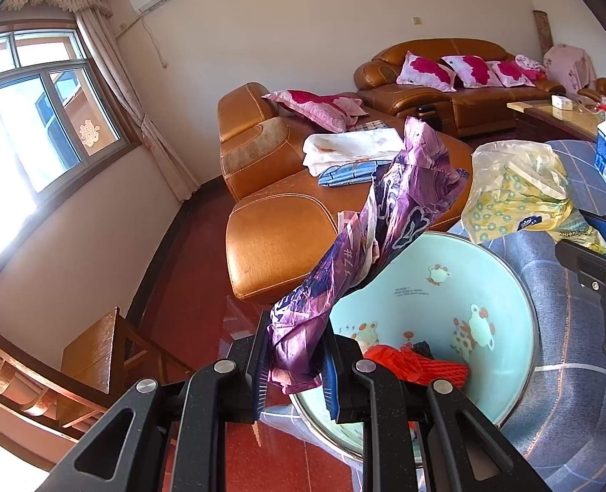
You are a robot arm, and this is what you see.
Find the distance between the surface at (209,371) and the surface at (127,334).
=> 846 mm.
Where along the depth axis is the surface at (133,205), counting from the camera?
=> 1625 mm.
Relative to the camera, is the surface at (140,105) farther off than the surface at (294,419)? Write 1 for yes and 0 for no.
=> 1
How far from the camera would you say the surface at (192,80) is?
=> 1914 mm.
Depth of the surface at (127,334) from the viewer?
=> 663 mm.
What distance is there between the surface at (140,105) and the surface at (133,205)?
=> 1034 mm.
